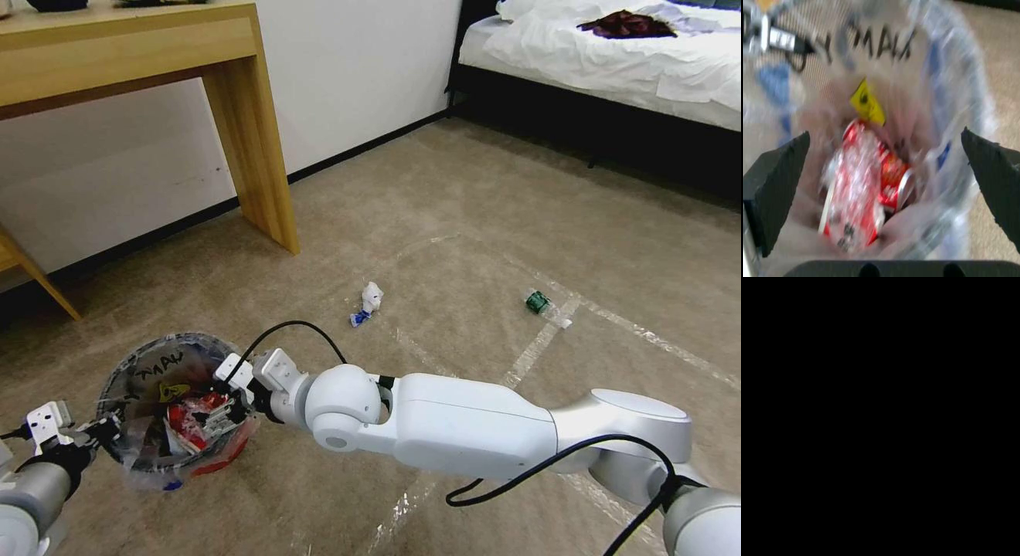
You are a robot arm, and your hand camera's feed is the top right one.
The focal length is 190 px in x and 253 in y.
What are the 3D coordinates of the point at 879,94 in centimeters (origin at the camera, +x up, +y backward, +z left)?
(4.8, -26.9, 0.3)

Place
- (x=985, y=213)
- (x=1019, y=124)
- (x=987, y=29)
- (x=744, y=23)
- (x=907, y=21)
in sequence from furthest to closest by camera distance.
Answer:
(x=987, y=29)
(x=1019, y=124)
(x=985, y=213)
(x=907, y=21)
(x=744, y=23)

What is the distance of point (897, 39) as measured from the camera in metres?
0.23

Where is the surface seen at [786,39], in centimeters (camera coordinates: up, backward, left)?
(8.0, -19.6, 10.2)

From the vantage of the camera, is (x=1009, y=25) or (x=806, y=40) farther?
(x=1009, y=25)

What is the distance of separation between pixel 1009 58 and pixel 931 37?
0.78 meters

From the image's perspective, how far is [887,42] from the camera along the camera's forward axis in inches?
9.22

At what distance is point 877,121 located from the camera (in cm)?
28.1

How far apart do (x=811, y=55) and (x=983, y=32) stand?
0.91 meters

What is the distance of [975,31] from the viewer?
0.89 m

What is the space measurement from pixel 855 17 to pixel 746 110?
0.490ft

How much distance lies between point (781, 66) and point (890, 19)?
0.439ft

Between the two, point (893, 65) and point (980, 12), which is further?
point (980, 12)

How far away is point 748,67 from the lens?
189mm

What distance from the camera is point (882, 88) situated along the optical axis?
0.864 feet

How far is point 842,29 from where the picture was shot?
0.775ft

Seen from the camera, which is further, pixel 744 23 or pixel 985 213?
pixel 985 213

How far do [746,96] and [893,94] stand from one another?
6.85 inches

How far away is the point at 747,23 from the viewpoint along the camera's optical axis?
6.48 inches

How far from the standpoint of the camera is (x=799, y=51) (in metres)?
0.21

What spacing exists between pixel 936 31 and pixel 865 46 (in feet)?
0.31

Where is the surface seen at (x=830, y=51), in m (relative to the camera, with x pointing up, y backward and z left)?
(0.086, -0.242, 0.067)

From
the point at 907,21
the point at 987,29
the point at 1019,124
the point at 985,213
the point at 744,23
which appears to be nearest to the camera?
the point at 744,23
